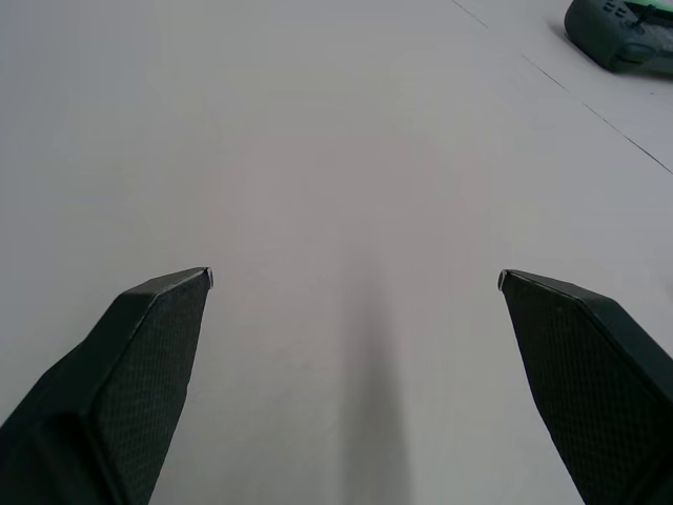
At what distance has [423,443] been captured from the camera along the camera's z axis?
0.429 feet

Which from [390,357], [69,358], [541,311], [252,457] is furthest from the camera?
[390,357]

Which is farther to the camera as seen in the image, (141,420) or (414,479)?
(414,479)

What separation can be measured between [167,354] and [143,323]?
1.1cm

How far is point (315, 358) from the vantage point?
0.462 feet

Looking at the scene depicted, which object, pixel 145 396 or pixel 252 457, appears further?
pixel 252 457

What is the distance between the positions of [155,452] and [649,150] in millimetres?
357

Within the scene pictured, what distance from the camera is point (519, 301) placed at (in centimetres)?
9.1

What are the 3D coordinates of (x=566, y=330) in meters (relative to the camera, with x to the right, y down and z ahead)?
(0.041, 0.015, 0.073)

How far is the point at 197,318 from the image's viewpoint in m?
0.091

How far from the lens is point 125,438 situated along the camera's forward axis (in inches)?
2.34

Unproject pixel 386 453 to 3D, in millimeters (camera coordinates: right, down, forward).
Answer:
(16, 63, 127)

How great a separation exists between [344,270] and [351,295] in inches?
0.45

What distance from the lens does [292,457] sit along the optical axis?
0.118 metres

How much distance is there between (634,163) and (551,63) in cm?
12.9

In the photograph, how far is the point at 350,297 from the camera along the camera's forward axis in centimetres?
16.1

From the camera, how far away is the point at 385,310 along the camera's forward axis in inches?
6.31

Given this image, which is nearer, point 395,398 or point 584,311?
point 584,311

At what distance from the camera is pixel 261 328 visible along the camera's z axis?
0.141 m

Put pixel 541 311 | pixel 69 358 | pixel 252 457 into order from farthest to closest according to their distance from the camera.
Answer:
pixel 252 457 > pixel 541 311 > pixel 69 358

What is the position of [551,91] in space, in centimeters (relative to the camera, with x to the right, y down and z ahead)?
(16.9, -12.2, 32.1)

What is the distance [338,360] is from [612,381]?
9.2 cm
